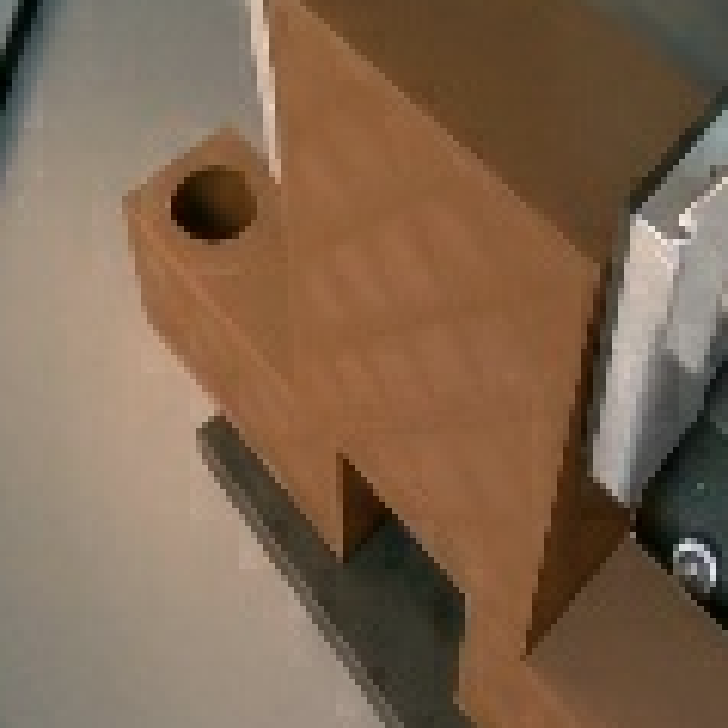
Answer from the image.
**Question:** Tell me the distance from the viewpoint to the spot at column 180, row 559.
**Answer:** 279mm

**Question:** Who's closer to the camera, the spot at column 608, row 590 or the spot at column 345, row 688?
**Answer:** the spot at column 608, row 590

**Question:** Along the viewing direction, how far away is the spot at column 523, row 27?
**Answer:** 134mm

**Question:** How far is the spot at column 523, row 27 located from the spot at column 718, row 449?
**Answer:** 86mm

